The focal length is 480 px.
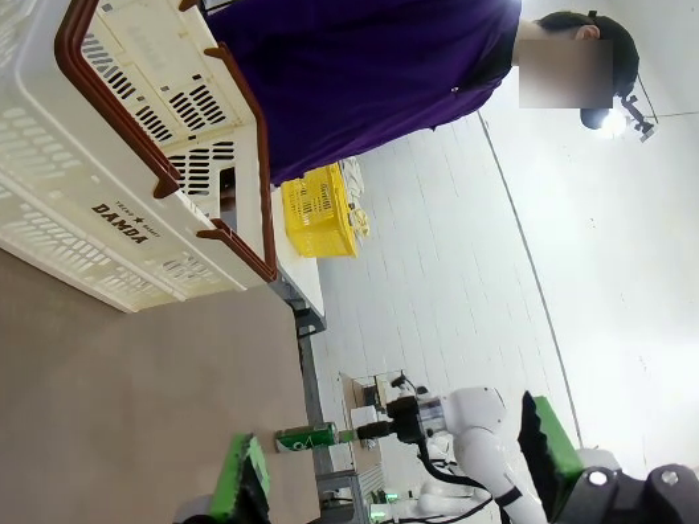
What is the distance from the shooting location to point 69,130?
0.265 meters

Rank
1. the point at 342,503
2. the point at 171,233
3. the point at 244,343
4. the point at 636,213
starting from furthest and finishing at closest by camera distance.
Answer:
the point at 636,213 > the point at 342,503 > the point at 244,343 > the point at 171,233

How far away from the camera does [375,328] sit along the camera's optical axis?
4430mm

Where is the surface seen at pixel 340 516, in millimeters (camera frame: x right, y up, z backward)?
(-64, -1552, -2648)

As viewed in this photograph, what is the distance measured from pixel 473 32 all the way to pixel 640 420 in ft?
12.808

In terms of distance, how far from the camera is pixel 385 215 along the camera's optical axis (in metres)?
4.716

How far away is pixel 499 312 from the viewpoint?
13.495 ft

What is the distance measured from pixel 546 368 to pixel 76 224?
4.103 metres

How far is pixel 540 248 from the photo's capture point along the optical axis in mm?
4162

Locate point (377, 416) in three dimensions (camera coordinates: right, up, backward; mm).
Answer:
(166, -913, -2742)

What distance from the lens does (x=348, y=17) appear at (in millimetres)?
816

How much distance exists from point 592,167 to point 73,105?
480.8cm

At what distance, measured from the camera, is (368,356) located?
172.72 inches

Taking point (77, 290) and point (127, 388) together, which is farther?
point (127, 388)

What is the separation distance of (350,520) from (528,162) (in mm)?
3615

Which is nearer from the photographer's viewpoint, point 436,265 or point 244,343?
point 244,343

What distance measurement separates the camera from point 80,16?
22.3 cm

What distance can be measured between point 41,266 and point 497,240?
4243mm

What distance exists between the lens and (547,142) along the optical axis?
4.452 meters

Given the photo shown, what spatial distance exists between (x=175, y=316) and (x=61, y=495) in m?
0.359

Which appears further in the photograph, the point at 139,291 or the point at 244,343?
the point at 244,343

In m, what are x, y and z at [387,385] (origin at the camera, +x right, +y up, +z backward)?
(0.243, -0.802, -3.039)

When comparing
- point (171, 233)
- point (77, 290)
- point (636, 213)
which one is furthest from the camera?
point (636, 213)
